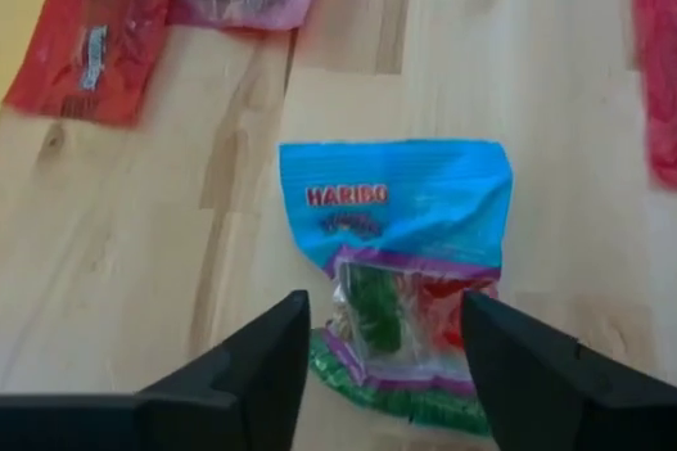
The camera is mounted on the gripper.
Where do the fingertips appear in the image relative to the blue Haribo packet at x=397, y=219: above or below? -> Below.
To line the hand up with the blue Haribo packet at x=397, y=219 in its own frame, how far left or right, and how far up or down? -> 0.003 m right; 0.021 m up.
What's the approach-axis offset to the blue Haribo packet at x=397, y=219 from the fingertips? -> 0.012 m.
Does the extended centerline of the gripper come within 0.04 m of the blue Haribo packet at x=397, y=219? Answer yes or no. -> Yes.
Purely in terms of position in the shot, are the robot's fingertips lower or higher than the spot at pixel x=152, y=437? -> Higher.
